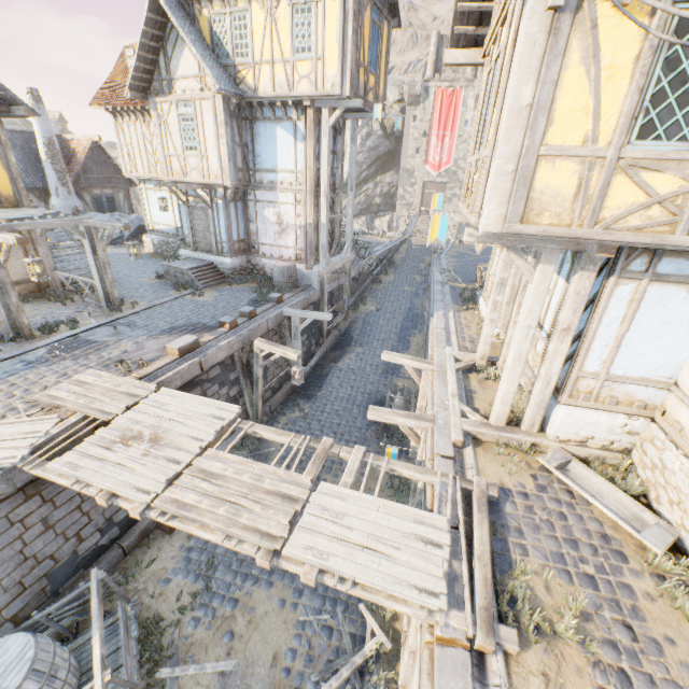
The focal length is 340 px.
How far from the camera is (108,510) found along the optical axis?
7.47m

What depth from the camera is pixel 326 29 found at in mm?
10898

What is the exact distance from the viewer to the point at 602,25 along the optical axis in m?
3.82

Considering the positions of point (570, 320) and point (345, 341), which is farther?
point (345, 341)

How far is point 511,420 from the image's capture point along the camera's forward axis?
286 inches

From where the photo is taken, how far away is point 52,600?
6.59 metres

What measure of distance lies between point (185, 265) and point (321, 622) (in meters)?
13.8

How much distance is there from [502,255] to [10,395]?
1147 cm

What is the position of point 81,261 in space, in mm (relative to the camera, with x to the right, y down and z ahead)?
(-13550, -4295, 17734)

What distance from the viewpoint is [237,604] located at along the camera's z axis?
703 cm

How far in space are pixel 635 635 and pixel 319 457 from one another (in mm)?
4565

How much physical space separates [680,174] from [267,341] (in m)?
9.06

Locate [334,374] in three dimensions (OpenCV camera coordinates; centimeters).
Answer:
(-44, 128, 1492)

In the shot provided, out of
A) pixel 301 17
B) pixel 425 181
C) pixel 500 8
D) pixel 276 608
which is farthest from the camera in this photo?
pixel 425 181

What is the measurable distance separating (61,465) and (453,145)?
154 ft

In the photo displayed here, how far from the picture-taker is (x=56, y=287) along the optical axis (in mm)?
13062

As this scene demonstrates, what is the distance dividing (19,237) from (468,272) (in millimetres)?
18200

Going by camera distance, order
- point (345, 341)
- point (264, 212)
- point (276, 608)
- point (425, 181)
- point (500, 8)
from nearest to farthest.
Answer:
point (500, 8), point (276, 608), point (264, 212), point (345, 341), point (425, 181)

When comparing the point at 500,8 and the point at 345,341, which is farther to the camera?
the point at 345,341

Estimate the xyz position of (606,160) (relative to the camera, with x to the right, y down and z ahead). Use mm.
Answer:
(3285, -2300, 4316)

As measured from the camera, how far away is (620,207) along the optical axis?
4488 millimetres

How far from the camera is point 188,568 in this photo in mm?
7605
